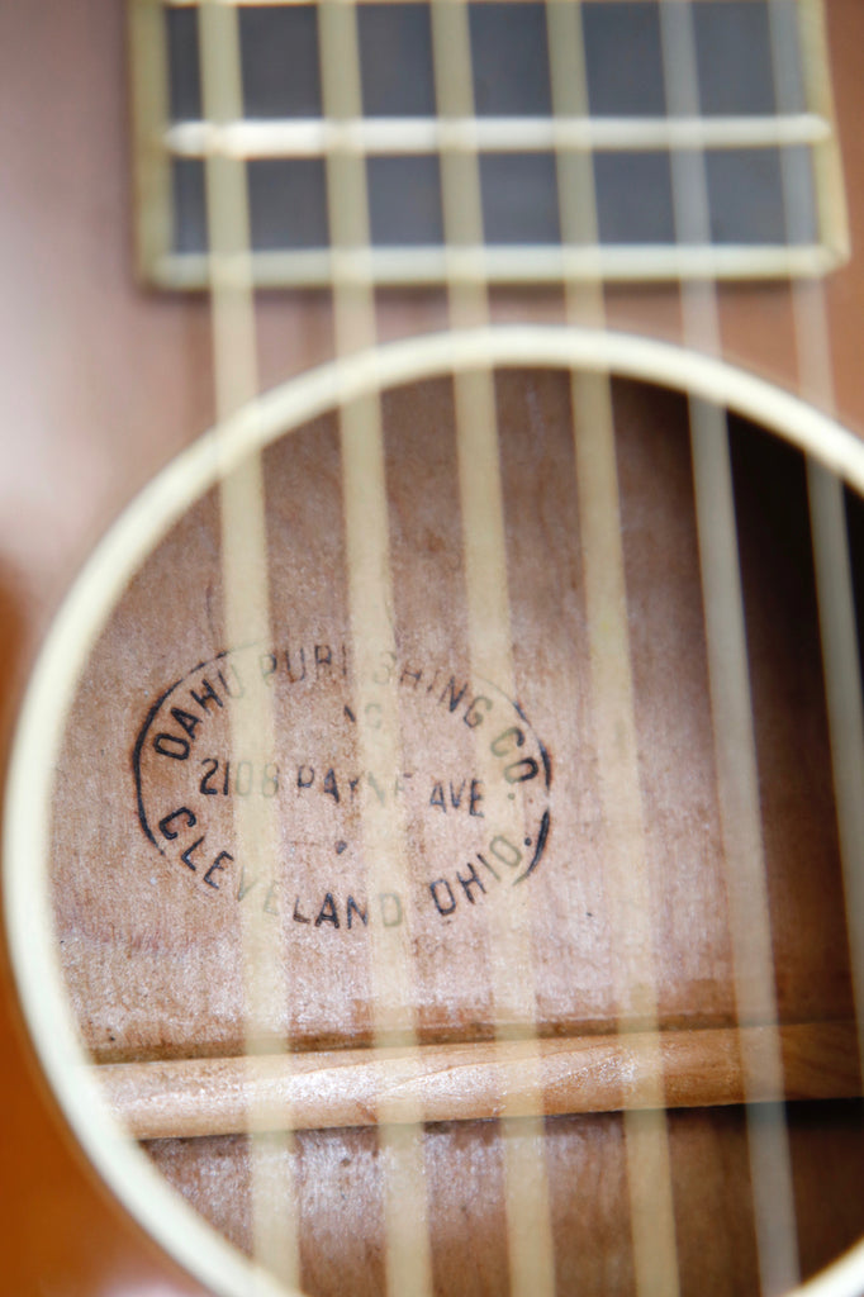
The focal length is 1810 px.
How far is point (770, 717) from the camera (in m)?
0.206
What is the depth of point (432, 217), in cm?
15.9
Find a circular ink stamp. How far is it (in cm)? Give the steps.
Location: (331, 782)
Opposite edges: (132, 763), (549, 809)
Apparent span = √((549 − 132)² + (809 − 763)²) = 420 px
Real span ≈ 4.6 cm
Depth = focal length × real span ÷ apparent span = 1810 × 4.6 ÷ 420 = 19.8 cm
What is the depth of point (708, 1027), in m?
0.199
